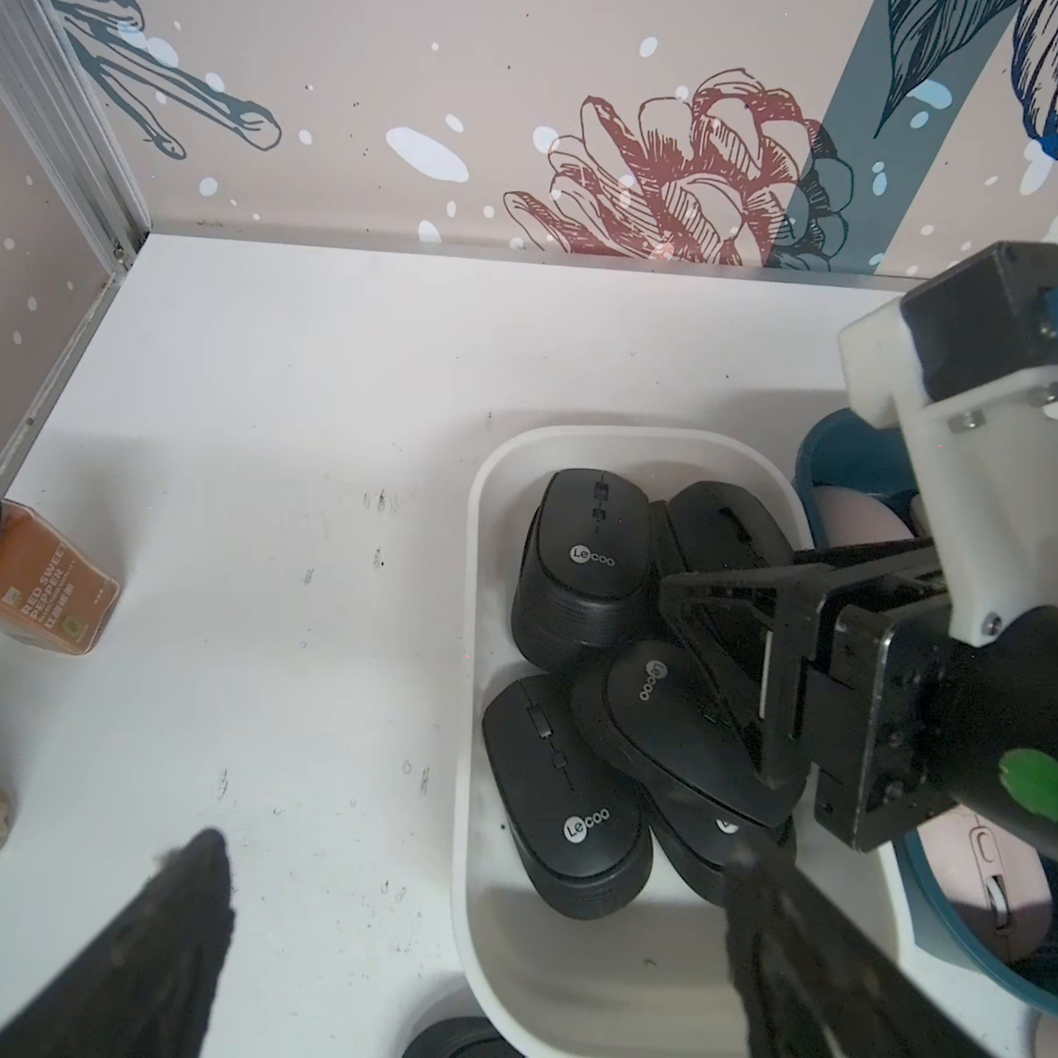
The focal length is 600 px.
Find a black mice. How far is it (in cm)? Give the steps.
Location: (585, 570)
Edge pixels: (572, 666), (609, 473)
Apparent size = √((609 − 572)² + (666 − 473)²) = 197 px
Actual size ≈ 9.6 cm
Depth = focal length × actual size / apparent size = 600 × 9.6 / 197 = 29.2 cm
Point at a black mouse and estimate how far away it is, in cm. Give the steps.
Location: (574, 806)
Edge pixels: (507, 814), (625, 778)
Apparent size = √((625 − 507)² + (814 − 778)²) = 123 px
Actual size ≈ 5.4 cm
Depth = focal length × actual size / apparent size = 600 × 5.4 / 123 = 26.3 cm
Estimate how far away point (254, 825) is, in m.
0.283
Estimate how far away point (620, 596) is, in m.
0.269
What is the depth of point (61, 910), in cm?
26.8
